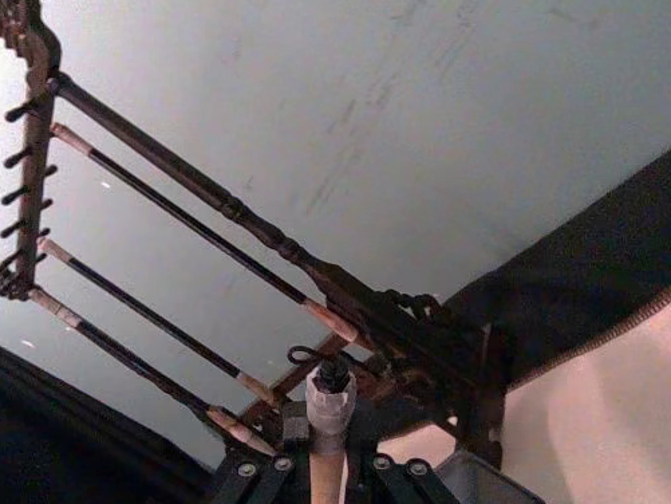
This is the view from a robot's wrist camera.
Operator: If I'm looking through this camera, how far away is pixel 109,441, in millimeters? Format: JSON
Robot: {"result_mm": 1064}
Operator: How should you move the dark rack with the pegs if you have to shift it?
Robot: Hold it by its sturdy frame and move it slowly, rather than pulling on the thin pegs.
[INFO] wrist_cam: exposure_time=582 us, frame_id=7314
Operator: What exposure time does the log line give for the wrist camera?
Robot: The log line gives an exposure time of 582 us.
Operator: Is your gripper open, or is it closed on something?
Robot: It looks closed on a tan stick with a pale wrapped end.
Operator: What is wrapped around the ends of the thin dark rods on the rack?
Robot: Pale, tape-like wrapping
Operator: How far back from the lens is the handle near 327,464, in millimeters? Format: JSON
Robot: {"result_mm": 155}
